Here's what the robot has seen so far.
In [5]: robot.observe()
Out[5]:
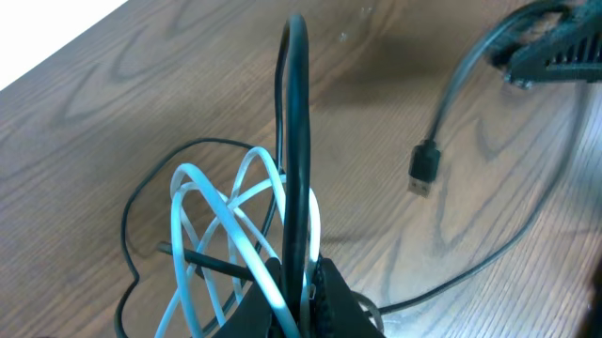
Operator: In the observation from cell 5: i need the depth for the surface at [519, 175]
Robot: About 14.8 inches.
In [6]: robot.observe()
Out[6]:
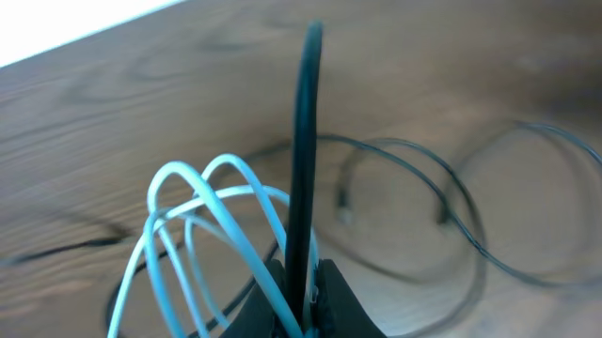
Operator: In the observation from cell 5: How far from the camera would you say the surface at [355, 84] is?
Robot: About 16.6 inches.
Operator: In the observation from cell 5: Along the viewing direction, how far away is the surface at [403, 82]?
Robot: About 16.7 inches.
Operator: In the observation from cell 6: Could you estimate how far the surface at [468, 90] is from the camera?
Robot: About 14.2 inches.
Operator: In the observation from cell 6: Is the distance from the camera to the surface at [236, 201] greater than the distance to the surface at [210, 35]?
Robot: No.
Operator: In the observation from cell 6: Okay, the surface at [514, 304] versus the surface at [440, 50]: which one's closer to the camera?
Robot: The surface at [514, 304].
